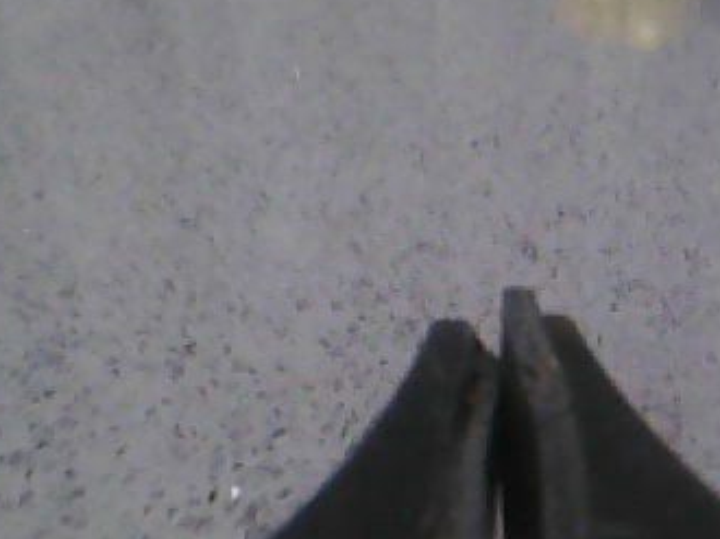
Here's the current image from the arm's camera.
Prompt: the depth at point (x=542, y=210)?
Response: 28.7 cm

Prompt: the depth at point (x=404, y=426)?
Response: 9.6 cm

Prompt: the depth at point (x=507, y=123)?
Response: 33.5 cm

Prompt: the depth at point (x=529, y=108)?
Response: 34.2 cm

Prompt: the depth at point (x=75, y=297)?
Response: 27.5 cm

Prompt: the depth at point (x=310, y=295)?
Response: 26.6 cm

